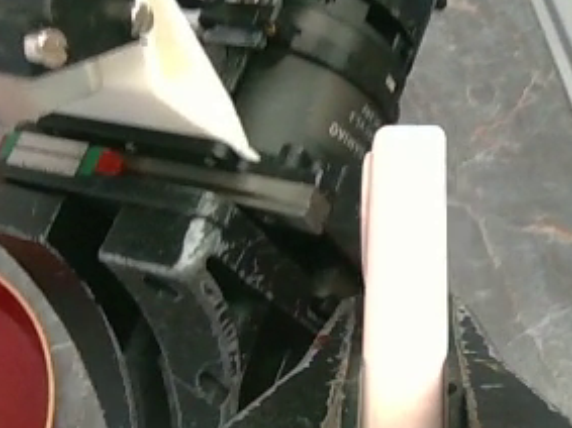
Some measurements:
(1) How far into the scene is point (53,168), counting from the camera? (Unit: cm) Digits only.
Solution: 17.3
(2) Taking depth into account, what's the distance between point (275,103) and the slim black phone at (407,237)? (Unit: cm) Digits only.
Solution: 8.1
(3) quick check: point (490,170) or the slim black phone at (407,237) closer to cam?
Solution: slim black phone at (407,237)
